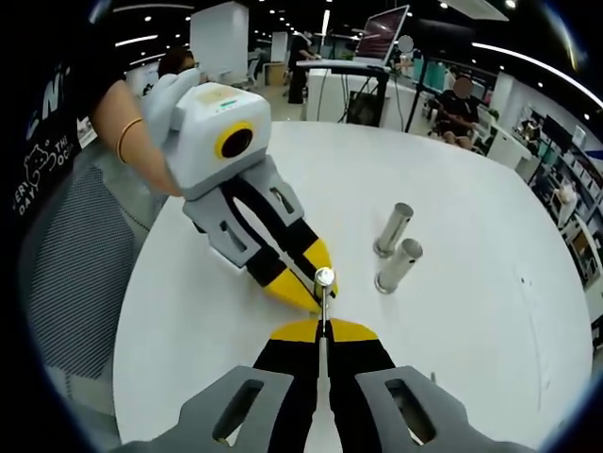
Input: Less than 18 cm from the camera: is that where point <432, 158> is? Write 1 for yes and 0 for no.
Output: 0
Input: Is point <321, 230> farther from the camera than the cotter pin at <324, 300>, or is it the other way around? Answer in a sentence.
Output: Between point <321, 230> and the cotter pin at <324, 300>, the more distant from the lens is point <321, 230>.
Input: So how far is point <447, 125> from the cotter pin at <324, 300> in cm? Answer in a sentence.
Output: Between point <447, 125> and the cotter pin at <324, 300>, the distance is 243.3 cm.
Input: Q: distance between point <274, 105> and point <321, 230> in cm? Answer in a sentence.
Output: Point <321, 230> lies at a distance from point <274, 105> of about 345.7 cm.
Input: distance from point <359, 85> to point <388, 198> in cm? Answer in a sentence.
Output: The distance of point <359, 85> from point <388, 198> is about 172.8 cm.
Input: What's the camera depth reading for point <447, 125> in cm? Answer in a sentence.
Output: Point <447, 125> is at a depth of 162.9 cm.
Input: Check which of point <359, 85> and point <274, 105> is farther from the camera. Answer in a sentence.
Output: Looking at point <359, 85> and point <274, 105>, the one further back is point <274, 105>.
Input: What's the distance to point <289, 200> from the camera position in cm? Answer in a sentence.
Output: Point <289, 200> is at a depth of 15.8 cm.
